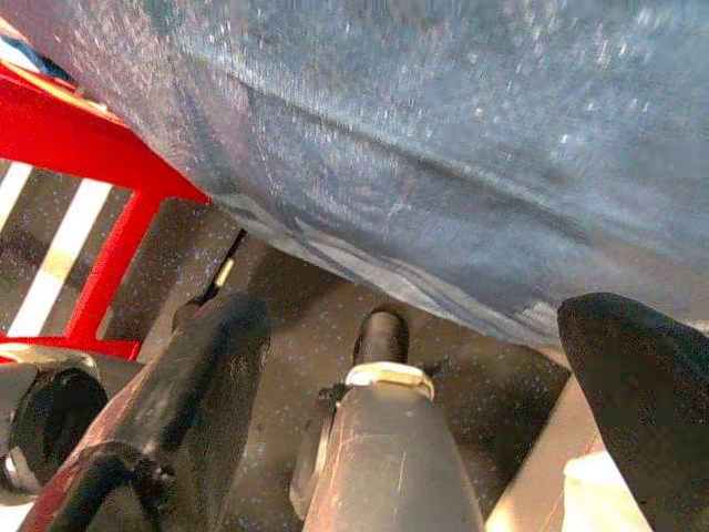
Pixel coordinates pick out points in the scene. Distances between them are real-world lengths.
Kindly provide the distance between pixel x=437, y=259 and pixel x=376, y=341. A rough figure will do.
about 0.38 m
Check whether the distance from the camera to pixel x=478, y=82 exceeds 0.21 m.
no
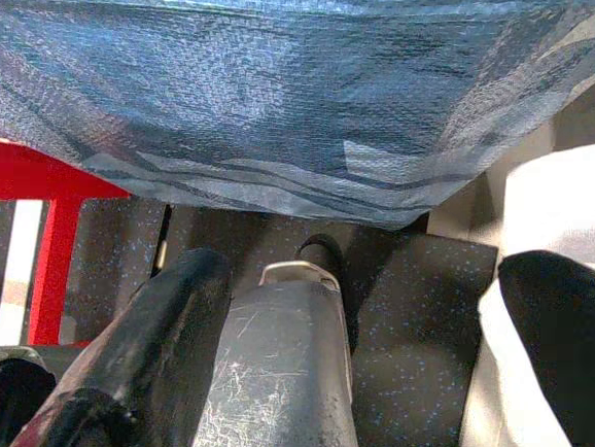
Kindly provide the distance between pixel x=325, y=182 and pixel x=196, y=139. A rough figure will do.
about 0.08 m
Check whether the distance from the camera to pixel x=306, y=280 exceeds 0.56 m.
no
